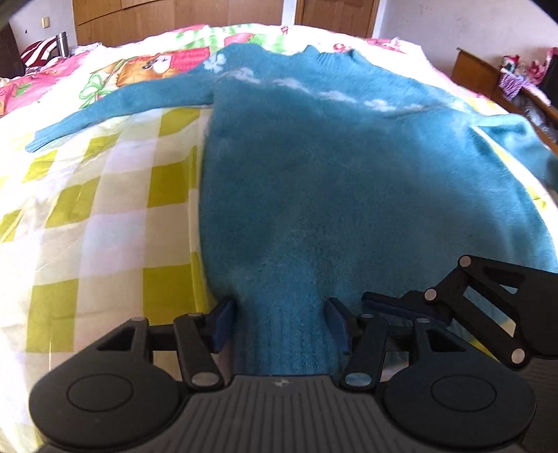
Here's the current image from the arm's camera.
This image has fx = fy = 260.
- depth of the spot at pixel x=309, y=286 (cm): 14.1
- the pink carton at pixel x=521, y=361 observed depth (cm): No pink carton in this image
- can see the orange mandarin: No
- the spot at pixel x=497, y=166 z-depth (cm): 26.7
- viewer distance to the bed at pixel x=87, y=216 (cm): 17.1
